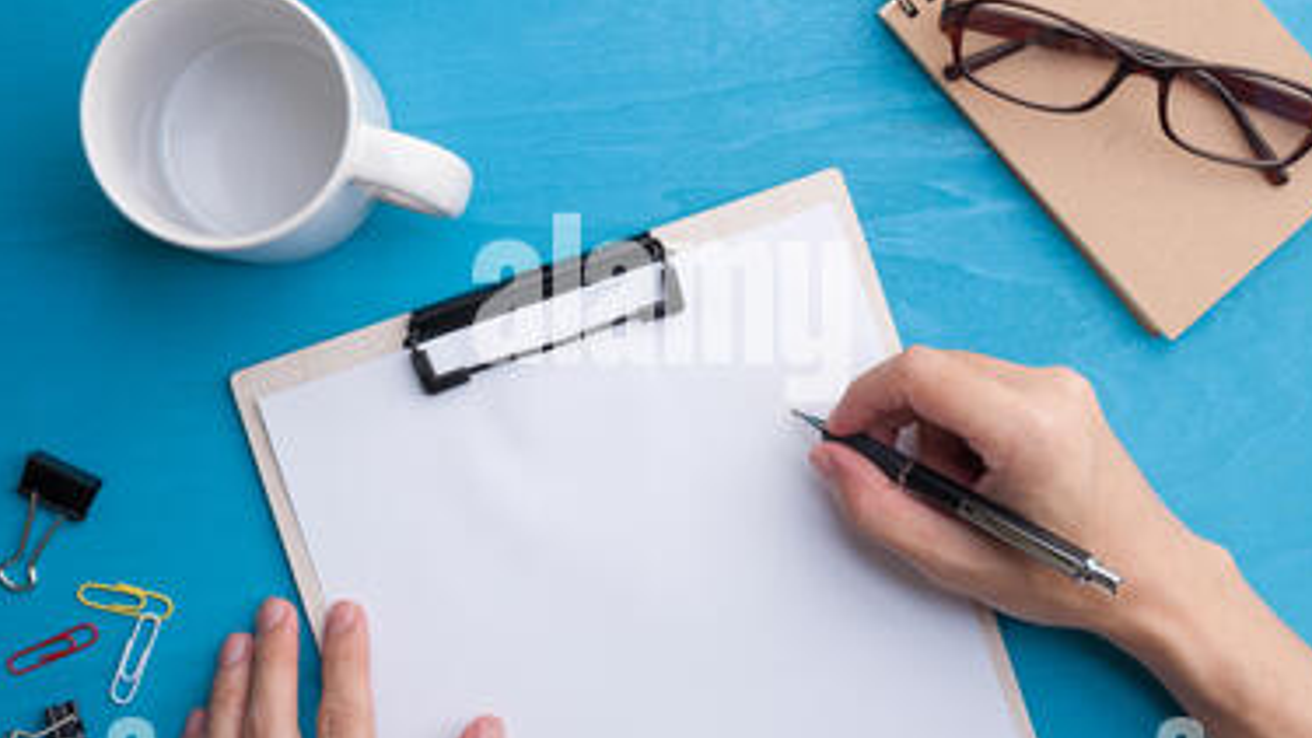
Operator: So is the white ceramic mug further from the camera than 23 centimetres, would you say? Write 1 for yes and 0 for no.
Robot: 1
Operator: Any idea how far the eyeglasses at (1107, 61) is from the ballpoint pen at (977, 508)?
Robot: 16.5 centimetres
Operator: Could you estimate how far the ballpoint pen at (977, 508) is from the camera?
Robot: 43.0 centimetres
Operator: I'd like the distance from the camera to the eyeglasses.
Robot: 47.0 centimetres
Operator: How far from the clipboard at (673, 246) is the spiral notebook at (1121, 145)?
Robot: 15.9 centimetres
